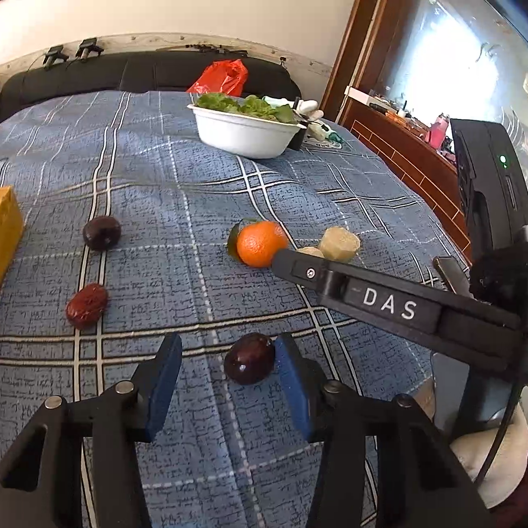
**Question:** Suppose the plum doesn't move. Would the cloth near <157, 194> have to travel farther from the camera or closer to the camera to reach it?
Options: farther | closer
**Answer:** closer

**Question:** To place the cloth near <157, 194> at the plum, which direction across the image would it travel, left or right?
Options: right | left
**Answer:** right

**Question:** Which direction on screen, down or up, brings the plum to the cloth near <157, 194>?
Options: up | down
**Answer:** up

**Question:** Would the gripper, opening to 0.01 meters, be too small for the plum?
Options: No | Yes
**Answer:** Yes

